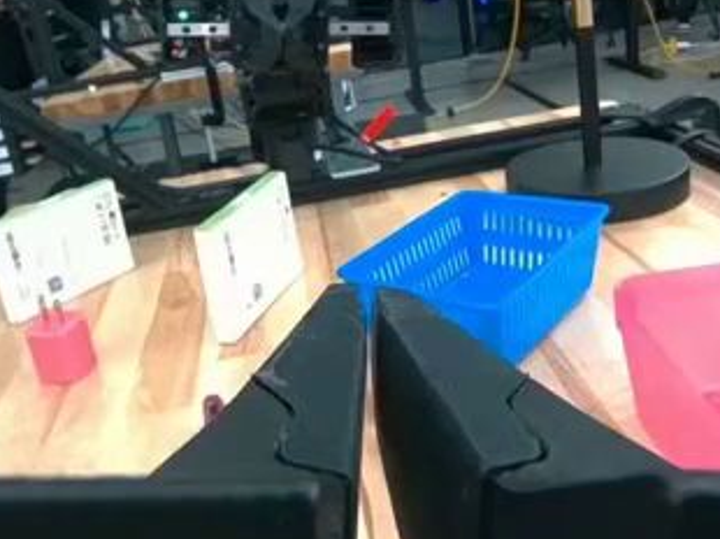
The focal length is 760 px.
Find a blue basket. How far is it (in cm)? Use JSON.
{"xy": [493, 254], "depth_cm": 54.2}
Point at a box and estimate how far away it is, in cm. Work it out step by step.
Location: (56, 245)
Endpoints: (43, 201), (75, 296)
Size in pixels = sqrt((75 - 43)^2 + (296 - 201)^2) = 100 px
Real size ≈ 8.5 cm
Distance from the camera = focal length * real size / size in pixels = 760 * 8.5 / 100 = 64.6 cm
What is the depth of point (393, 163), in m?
0.78
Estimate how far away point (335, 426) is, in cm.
6.6
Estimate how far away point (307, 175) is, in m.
0.77
